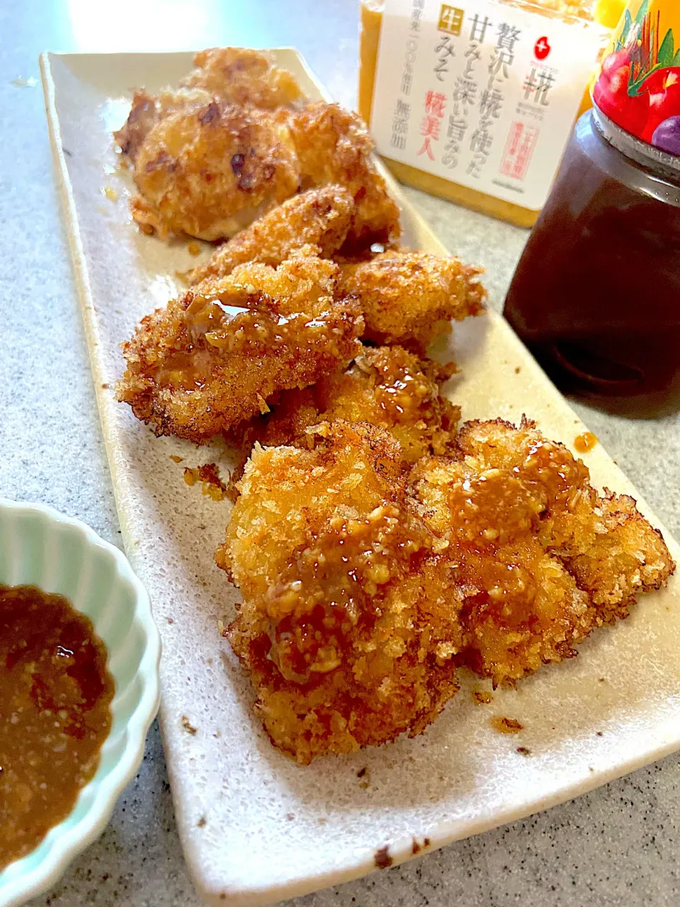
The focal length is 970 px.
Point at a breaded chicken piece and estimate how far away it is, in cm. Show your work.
Position in the image: (338, 596)
Edges: (319, 427), (357, 748)
Size in pixels = sqrt((357 - 319)^2 + (748 - 427)^2) = 323 px
Actual size: about 7.0 cm
Depth = focal length * actual size / size in pixels = 970 * 7.0 / 323 = 21.0 cm
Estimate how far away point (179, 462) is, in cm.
25.0
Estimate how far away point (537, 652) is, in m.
0.220
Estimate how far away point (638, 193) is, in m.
0.242
